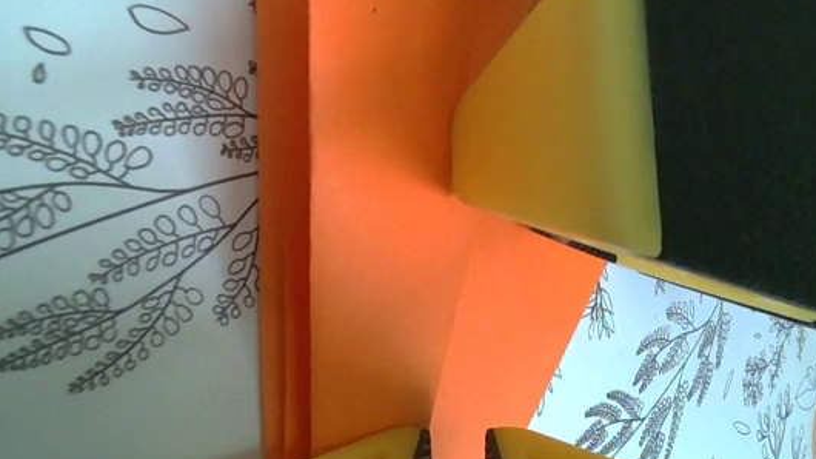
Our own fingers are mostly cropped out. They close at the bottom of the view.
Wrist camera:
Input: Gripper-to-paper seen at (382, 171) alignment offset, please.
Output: The offset is 11 mm left and 42 mm up.
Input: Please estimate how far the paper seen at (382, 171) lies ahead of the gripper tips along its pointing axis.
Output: Estimated 12 mm.
